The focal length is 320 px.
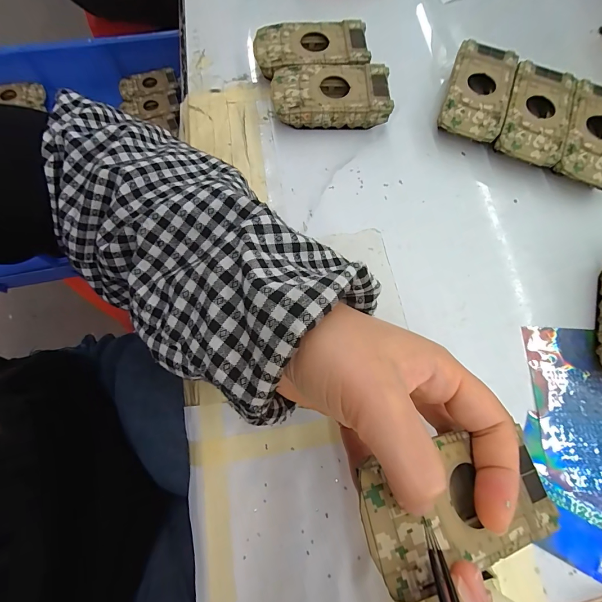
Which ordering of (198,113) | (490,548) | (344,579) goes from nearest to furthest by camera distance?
1. (490,548)
2. (344,579)
3. (198,113)

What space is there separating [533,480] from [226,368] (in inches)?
6.13

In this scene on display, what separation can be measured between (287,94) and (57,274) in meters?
0.455

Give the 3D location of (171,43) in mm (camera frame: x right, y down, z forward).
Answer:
(-209, -416, 515)

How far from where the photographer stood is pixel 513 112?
261 millimetres

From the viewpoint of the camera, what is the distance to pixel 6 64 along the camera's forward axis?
50.0 centimetres

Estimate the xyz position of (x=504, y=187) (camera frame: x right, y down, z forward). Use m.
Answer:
(0.170, -0.095, 0.267)

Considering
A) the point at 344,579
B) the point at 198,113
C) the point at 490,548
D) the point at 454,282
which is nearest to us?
the point at 490,548

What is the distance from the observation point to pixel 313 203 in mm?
257

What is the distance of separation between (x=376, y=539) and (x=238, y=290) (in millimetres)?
113

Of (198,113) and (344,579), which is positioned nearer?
(344,579)

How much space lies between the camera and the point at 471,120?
0.856ft

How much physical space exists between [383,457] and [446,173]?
9.77 inches

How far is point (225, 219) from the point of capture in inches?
6.46

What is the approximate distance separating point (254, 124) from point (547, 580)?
0.380 m

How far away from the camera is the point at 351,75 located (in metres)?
0.269

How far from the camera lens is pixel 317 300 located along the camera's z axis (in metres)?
0.124

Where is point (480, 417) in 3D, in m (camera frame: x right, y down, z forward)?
(0.080, 0.052, 0.142)

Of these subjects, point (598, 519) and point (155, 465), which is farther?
point (155, 465)

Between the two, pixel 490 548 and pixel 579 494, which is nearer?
pixel 490 548

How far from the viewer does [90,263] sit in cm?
20.6

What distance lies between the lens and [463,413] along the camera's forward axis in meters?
0.145

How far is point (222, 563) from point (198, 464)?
0.182 ft
